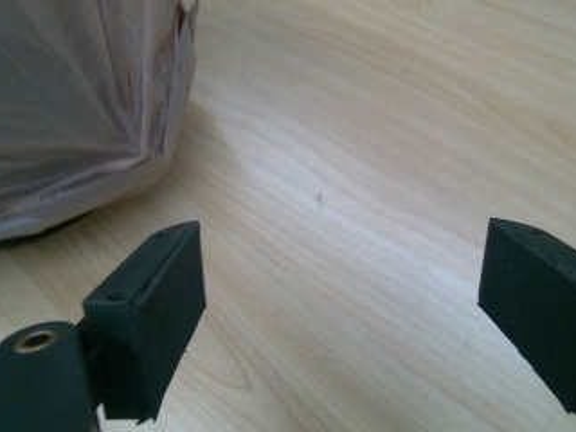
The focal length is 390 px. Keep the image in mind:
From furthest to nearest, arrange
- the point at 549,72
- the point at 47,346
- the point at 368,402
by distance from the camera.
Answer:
the point at 549,72
the point at 368,402
the point at 47,346

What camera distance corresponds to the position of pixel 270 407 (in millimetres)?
179

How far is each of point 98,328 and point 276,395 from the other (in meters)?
0.134

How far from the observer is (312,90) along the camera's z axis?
0.912ft

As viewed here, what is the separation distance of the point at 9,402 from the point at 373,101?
0.257 m

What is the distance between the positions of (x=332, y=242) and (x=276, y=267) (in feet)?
0.111

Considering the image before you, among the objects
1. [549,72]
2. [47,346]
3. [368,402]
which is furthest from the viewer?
[549,72]

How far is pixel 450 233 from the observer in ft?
0.702

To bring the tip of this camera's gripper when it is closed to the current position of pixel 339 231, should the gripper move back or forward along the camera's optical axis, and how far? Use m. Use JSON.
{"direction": "forward", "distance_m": 0.109}

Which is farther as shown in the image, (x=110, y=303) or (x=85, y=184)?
(x=85, y=184)

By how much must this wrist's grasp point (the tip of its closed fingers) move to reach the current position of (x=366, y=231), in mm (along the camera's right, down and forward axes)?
(30, 2, 107)

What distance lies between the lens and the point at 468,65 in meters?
0.277

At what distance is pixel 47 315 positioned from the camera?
8.39 inches

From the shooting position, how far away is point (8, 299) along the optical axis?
0.723ft

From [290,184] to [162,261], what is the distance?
0.539ft

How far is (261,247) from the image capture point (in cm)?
22.0

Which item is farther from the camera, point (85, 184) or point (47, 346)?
point (85, 184)

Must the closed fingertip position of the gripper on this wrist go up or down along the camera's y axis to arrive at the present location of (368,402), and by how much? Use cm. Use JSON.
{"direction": "down", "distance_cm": 7.8}

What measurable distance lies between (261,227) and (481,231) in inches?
4.86

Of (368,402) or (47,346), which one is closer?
(47,346)

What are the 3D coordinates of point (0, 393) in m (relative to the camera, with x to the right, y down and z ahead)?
(-0.039, 0.024, 0.054)

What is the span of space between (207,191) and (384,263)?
0.374ft

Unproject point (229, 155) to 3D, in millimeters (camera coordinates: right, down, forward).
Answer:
(-37, -39, 255)

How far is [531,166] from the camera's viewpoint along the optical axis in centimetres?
23.0

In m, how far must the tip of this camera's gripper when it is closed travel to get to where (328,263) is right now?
0.102

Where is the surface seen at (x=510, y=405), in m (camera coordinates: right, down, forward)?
(0.099, 0.085, 0.169)

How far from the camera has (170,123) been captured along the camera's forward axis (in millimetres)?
206
